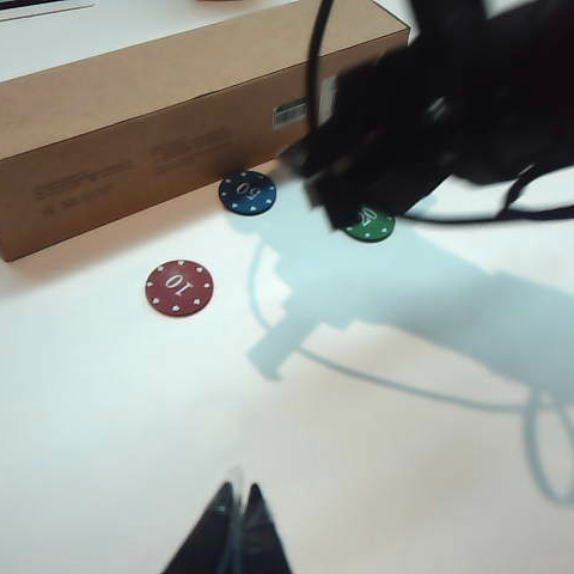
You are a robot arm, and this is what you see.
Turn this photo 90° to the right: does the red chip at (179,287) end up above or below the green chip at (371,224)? Above.
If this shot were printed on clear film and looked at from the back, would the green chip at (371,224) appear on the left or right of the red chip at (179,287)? Left.
